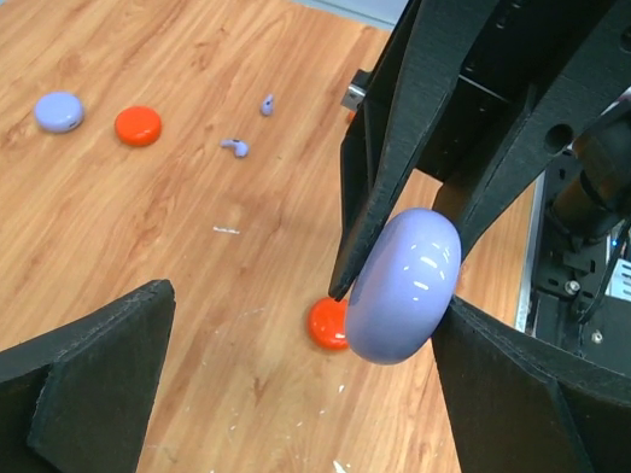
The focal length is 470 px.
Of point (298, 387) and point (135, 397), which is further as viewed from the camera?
point (298, 387)

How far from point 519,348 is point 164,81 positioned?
1.820ft

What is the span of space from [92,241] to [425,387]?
1.107ft

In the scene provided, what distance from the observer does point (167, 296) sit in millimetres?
142

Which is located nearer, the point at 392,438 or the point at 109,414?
the point at 109,414

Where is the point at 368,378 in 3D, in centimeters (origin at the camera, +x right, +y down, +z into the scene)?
(4.6, 12.4, 41.4)

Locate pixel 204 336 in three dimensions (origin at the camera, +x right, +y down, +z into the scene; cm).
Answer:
(-9.9, 8.8, 41.4)

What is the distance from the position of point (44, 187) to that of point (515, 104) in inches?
18.15

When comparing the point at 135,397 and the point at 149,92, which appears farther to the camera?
the point at 149,92

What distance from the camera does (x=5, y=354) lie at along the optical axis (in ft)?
0.28

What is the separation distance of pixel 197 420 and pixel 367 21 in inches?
23.65

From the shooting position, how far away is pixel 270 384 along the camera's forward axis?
0.40 meters

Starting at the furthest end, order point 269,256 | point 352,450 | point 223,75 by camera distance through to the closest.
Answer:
point 223,75, point 269,256, point 352,450

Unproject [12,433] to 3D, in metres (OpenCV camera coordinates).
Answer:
(-0.045, 0.029, 0.067)

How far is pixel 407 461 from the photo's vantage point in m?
0.39

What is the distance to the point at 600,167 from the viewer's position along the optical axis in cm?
41.6

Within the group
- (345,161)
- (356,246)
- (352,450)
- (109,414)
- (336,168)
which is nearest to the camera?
(109,414)

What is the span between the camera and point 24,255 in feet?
1.41

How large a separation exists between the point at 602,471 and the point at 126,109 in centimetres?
53.4

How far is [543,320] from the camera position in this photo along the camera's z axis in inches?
18.28

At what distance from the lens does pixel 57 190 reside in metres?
0.47

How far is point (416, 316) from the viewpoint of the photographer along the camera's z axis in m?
0.13

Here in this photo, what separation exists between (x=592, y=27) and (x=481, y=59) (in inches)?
1.42
